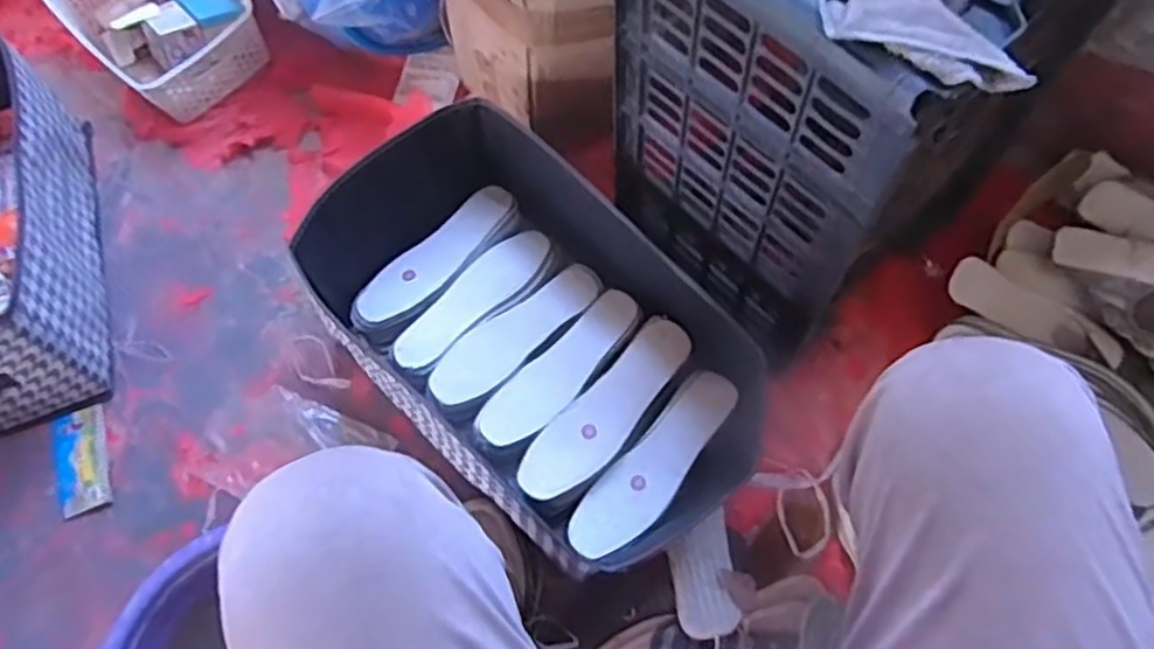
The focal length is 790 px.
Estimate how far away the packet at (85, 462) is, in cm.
89.4
